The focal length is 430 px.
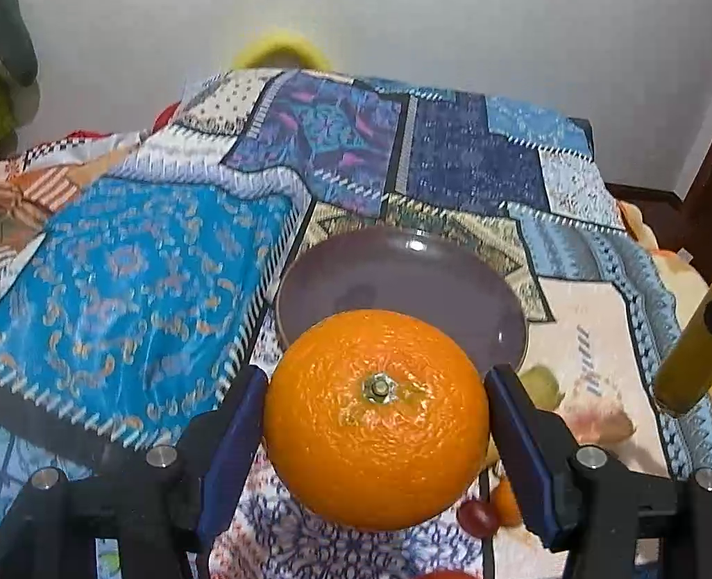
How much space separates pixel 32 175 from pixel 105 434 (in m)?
0.683

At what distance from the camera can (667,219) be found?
1.785 meters

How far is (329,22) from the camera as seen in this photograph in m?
1.132

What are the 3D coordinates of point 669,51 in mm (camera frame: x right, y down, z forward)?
(1350, -1012, 1257)

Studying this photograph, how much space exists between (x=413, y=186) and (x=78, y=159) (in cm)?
62.2

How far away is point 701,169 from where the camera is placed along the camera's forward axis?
1.628 meters

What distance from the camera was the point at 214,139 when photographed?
1.512 ft

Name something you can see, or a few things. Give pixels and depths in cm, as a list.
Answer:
- patterned blanket (135, 288): 28.1 cm
- green fruit (541, 389): 24.2 cm
- grape (479, 517): 21.3 cm
- empty purple plate (434, 288): 36.0 cm

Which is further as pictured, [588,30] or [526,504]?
[588,30]

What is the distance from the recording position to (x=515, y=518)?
21.1 cm

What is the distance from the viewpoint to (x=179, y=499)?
0.068 meters

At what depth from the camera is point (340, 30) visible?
45.45 inches

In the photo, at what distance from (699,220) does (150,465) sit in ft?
7.923

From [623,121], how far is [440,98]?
1.430 m

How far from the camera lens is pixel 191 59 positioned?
1135mm

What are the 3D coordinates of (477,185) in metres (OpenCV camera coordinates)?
(0.156, -0.133, 0.520)

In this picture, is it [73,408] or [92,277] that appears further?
[92,277]

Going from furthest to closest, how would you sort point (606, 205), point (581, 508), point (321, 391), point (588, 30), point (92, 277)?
point (588, 30) > point (606, 205) > point (92, 277) > point (321, 391) > point (581, 508)
